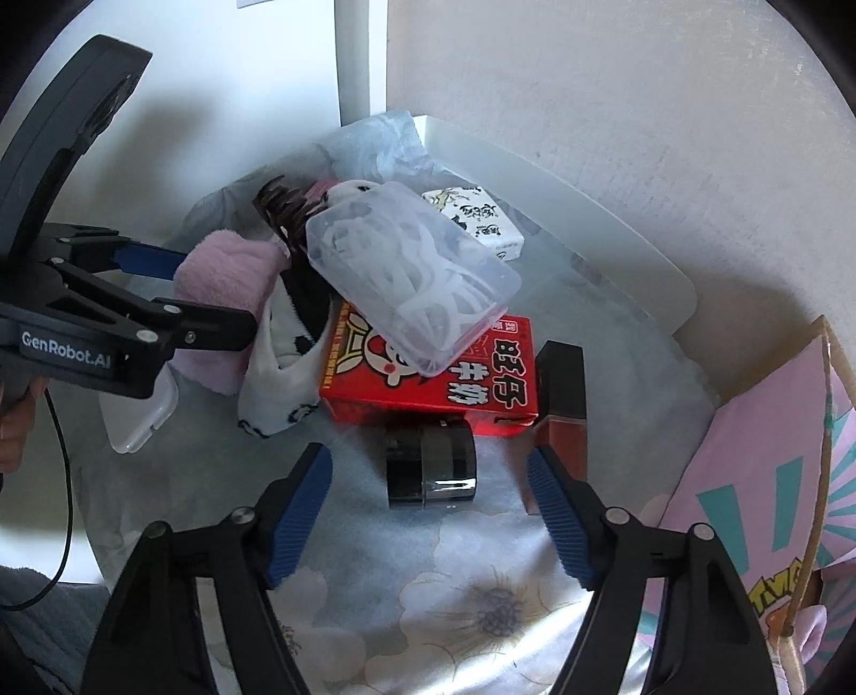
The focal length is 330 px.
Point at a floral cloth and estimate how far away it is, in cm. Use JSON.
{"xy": [481, 604], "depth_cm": 10.7}
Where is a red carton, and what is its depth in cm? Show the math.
Location: (428, 374)
Endpoints: (327, 361), (535, 378)
Span in the image = √((535 − 327)² + (378 − 361)²) = 209 px
True span ≈ 8.3 cm
Depth = focal length × true span ÷ span in the image = 330 × 8.3 ÷ 209 = 13.1 cm
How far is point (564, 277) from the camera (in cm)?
19.7
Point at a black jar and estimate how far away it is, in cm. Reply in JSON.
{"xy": [430, 465], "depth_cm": 10.9}
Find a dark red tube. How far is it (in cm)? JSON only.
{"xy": [562, 395], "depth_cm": 13.9}
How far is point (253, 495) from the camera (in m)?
0.123
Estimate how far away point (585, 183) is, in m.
0.178
